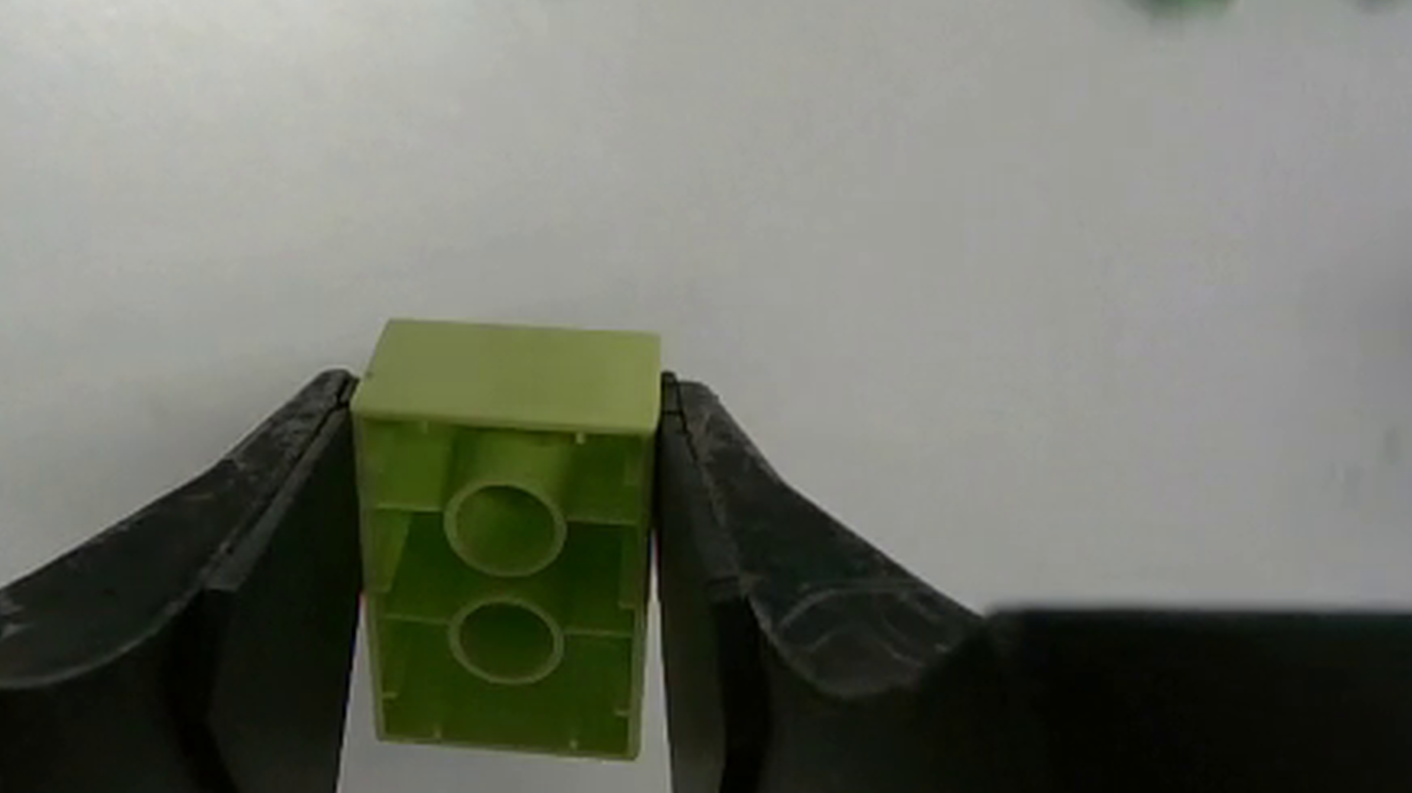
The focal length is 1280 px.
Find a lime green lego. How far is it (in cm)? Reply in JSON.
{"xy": [500, 438], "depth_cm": 13.1}
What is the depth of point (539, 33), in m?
0.289
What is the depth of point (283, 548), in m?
0.099
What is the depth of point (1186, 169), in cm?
33.0
